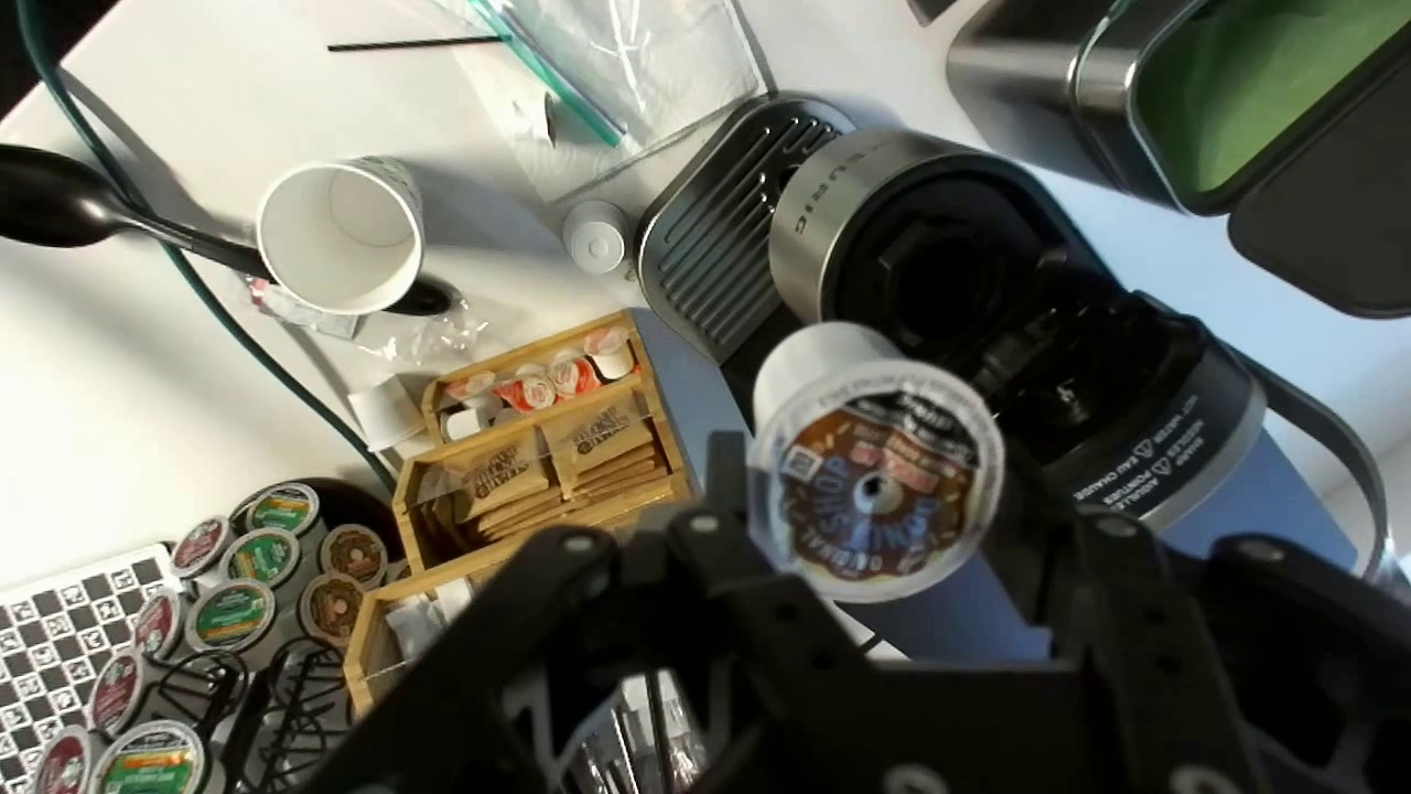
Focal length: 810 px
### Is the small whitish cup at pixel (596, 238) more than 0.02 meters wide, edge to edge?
Yes.

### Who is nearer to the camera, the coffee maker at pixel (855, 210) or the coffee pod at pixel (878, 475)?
That's the coffee pod.

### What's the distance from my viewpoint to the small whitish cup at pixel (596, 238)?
0.569 meters, roughly.

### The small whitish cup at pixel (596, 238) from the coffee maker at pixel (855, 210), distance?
Roughly 0.273 meters in a straight line.

